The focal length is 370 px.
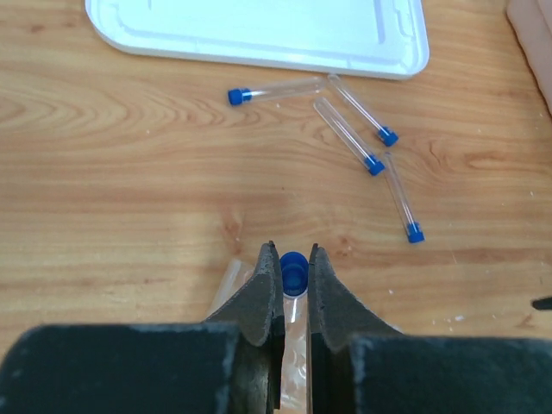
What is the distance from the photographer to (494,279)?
331mm

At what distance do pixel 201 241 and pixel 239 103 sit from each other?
0.115 m

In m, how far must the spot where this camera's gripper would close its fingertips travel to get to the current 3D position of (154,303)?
0.155

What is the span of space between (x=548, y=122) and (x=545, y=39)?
8.7 centimetres

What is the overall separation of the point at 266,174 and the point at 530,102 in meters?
0.313

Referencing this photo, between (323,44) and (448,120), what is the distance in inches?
5.65

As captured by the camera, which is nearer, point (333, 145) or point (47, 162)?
point (47, 162)

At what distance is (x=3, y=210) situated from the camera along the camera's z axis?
25.5cm

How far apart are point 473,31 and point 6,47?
0.431 m

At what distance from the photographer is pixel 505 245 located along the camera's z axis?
0.342 meters

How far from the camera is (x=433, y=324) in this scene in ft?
1.007

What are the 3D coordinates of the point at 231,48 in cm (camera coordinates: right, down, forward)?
(-3.6, -13.1, 31.2)

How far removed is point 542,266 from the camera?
1.138 ft

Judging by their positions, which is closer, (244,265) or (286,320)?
(286,320)

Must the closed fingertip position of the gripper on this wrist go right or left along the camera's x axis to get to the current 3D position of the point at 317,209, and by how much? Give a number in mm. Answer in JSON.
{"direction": "right", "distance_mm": 26}

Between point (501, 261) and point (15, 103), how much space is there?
41.9 cm

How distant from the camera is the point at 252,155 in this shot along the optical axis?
0.303 meters

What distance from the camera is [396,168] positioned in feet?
1.086

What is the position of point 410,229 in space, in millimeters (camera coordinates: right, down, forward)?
(116, 20, 315)

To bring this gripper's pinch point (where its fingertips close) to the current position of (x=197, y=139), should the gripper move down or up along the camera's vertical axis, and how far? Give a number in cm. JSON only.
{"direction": "up", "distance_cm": 7.2}

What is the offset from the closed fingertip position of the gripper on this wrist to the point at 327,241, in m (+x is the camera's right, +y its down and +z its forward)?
(0.033, 0.010, 0.153)

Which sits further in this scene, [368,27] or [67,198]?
[368,27]

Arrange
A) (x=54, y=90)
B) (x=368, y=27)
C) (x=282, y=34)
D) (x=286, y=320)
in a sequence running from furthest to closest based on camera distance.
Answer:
1. (x=368, y=27)
2. (x=282, y=34)
3. (x=54, y=90)
4. (x=286, y=320)

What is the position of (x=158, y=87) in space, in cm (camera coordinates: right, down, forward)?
(-9.1, -9.3, 29.8)

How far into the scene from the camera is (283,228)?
0.972 ft

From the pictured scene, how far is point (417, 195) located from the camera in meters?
0.331

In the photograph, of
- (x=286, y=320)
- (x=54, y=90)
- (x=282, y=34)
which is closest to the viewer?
(x=286, y=320)
